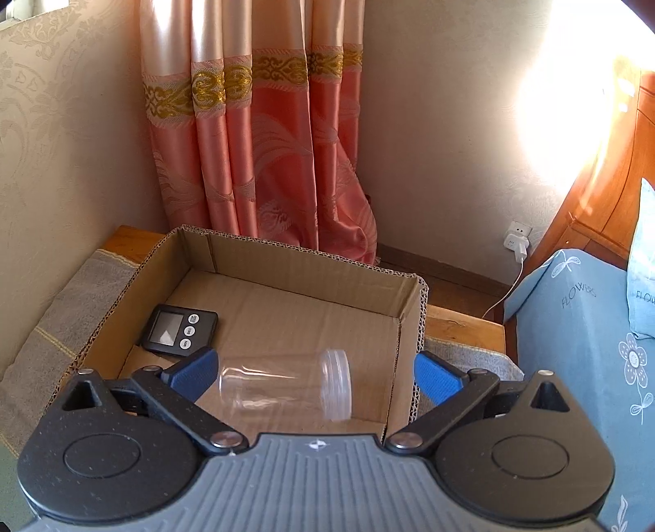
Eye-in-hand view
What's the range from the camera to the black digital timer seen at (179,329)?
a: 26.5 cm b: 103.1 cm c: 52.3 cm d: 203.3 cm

a: 26.5 cm

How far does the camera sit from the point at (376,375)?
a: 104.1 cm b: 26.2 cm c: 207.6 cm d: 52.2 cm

b: 26.2 cm

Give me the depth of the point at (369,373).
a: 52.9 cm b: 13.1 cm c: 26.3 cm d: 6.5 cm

c: 26.3 cm

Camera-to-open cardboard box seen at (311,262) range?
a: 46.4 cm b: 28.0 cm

b: 28.0 cm

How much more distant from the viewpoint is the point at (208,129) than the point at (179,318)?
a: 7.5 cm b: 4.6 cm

a: 7.5 cm

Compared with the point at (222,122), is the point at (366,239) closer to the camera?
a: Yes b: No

b: No

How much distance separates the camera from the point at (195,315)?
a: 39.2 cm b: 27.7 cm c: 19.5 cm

b: 27.7 cm

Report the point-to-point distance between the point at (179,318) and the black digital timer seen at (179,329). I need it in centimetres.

1.2 cm

